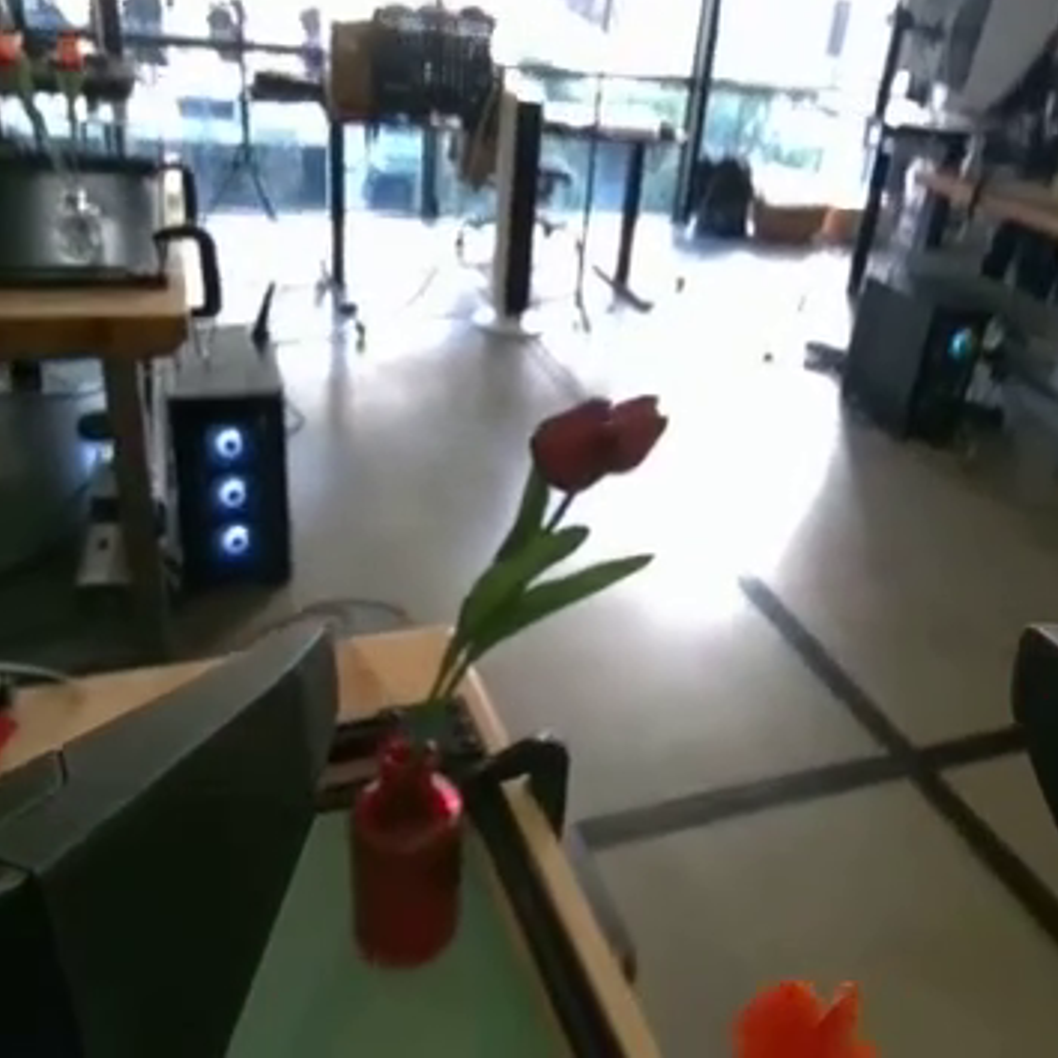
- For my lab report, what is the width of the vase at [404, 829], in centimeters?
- Around 5.5 cm.
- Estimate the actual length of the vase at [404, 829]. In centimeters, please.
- Around 12.7 cm.
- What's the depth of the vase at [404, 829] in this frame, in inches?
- Around 19.5 in.
